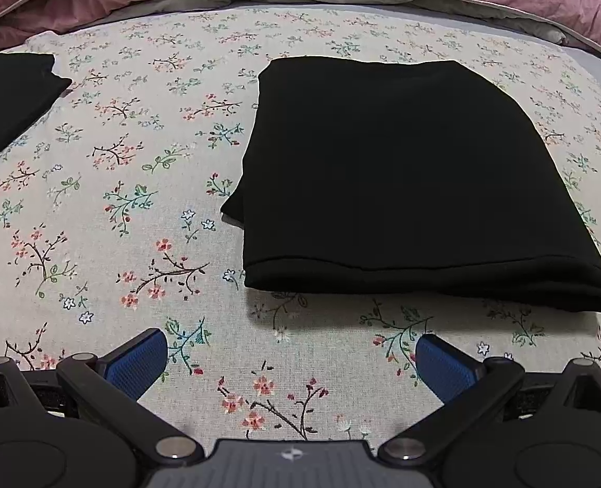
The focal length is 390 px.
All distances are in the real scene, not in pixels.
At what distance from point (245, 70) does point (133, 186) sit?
0.658ft

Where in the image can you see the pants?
[403, 181]

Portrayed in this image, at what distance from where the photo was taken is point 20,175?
0.910 feet

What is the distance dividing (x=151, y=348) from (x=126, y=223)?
0.477 ft

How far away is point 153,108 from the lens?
0.34 m

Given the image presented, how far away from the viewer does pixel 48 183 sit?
0.876 feet

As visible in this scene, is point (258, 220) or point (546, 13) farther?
point (546, 13)

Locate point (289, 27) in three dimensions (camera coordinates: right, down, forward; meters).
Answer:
(-0.015, -0.308, 0.490)

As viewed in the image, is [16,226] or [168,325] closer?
[168,325]

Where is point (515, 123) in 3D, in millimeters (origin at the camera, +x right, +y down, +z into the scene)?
(185, -103, 284)

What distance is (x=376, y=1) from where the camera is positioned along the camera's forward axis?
22.68 inches

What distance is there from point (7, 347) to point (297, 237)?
18.7cm

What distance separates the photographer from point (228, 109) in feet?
1.08

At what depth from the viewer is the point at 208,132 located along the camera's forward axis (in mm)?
306

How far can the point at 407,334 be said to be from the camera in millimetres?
194

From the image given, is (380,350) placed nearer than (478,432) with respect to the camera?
No

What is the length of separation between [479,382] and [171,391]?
0.14m

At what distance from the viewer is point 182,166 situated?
0.907 feet
